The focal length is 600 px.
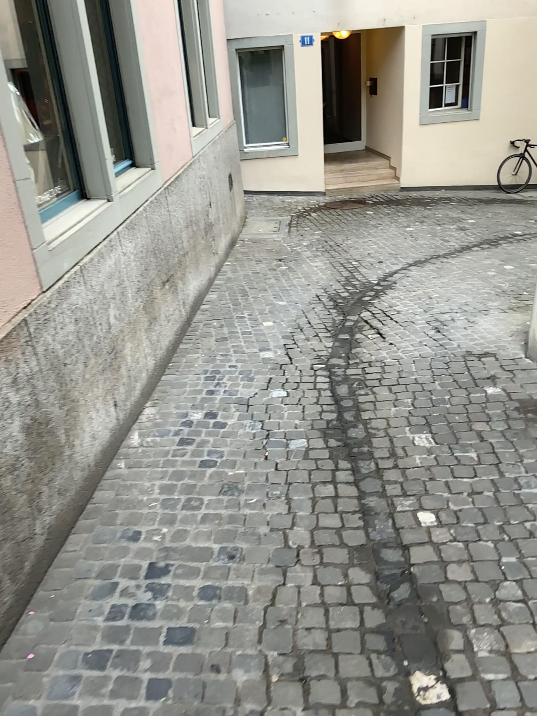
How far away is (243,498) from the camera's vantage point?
2.71m

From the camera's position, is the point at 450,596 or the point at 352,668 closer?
the point at 352,668

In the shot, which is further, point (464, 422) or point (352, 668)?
point (464, 422)

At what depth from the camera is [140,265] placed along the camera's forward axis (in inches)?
145

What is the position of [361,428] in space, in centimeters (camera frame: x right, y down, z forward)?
(51, 43, 325)

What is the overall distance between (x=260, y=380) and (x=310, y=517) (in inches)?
58.0

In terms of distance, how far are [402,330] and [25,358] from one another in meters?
3.07

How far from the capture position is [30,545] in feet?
7.14

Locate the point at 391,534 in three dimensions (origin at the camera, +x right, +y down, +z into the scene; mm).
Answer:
(504, 747, 2414)

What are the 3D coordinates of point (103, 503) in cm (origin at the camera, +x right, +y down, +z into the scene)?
(-74, 69, 269)

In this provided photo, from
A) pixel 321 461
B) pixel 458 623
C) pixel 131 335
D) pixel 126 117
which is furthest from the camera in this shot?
pixel 126 117

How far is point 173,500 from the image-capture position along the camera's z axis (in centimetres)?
271

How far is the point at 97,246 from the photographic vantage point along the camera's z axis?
9.97 ft

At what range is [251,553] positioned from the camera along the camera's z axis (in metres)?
2.36

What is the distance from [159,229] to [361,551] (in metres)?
2.73

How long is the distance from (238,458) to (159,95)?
2.80m

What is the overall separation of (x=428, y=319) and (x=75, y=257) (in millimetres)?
2951

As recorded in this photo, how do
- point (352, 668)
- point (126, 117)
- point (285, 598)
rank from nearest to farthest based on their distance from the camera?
point (352, 668) → point (285, 598) → point (126, 117)

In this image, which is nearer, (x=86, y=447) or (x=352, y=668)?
(x=352, y=668)

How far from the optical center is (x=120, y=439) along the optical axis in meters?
3.18

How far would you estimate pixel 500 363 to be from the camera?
3852 millimetres

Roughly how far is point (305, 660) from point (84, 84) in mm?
2841

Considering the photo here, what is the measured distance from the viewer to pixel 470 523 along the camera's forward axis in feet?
7.97
